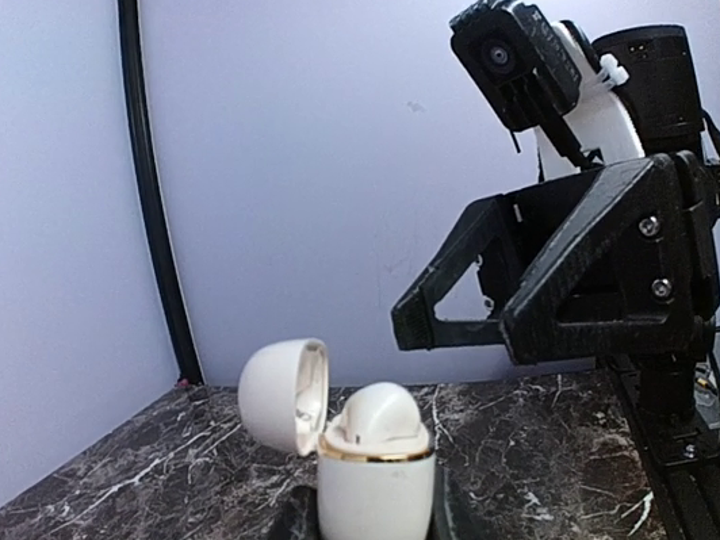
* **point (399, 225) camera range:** 27 inches
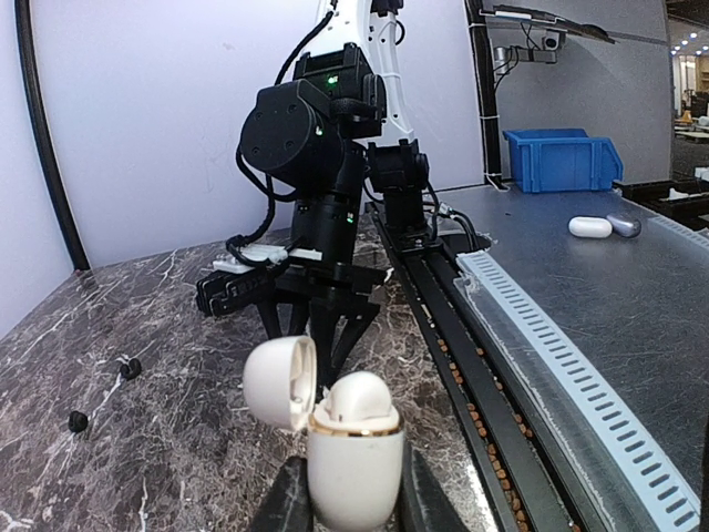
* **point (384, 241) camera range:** 23 inches
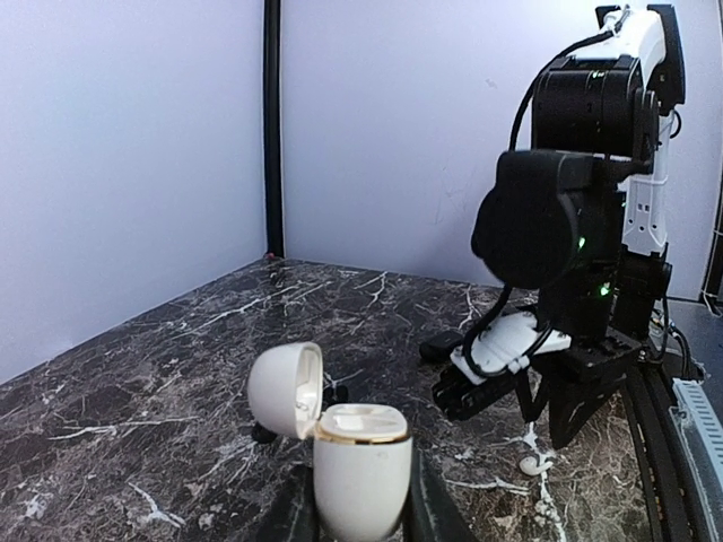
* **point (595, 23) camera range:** 21 inches
